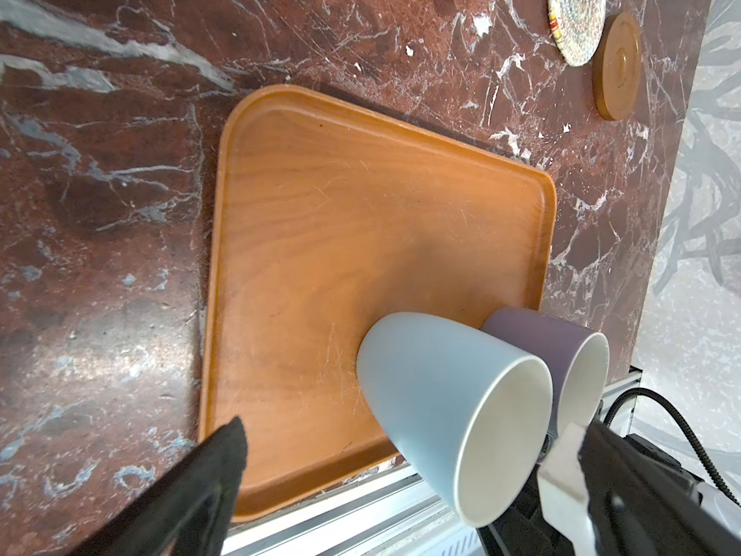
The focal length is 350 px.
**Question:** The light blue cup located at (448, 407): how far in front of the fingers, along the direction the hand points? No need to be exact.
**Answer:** Approximately 5 cm.

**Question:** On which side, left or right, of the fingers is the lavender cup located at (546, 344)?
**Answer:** Right.

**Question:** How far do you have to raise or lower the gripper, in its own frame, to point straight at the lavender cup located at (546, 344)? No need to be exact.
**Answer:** Down 10 cm.

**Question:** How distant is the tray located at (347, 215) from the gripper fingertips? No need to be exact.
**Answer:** Approximately 14 cm.

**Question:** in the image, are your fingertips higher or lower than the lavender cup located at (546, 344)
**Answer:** Lower.

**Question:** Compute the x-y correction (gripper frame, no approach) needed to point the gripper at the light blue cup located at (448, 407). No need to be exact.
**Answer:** Right 2 cm and down 5 cm.

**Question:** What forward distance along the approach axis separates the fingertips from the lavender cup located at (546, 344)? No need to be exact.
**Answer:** Approximately 15 cm.

